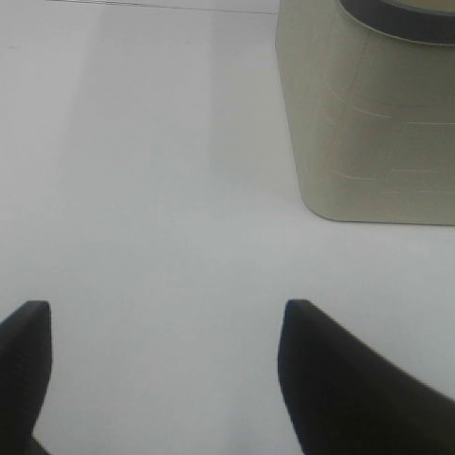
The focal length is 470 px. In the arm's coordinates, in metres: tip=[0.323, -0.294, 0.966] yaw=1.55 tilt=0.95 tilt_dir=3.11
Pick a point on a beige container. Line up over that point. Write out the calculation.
Beige container: pixel (373, 142)
Where the gripper would land: below the image
Gap right in the image ≈ 0.162 m
Gap up in the image ≈ 0.197 m
Image right, in the arm's axes = (cos(yaw), sin(yaw)) = (cos(1.55), sin(1.55)) = (0.021, 1.000)
Image up, in the arm's axes = (-sin(yaw), cos(yaw)) = (-1.000, 0.021)
Move = gap right × image right + gap up × image up = 0.162 × (0.021, 1.000) + 0.197 × (-1.000, 0.021) = (-0.194, 0.166) m
Target = tip + move = (0.323, -0.294) + (-0.194, 0.166) = (0.129, -0.128) m
Distance to move = √((-0.194)² + 0.166²) = 0.255 m
Lined up before the move (within 0.02 m)? 0.255 ≥ 0.02, so no
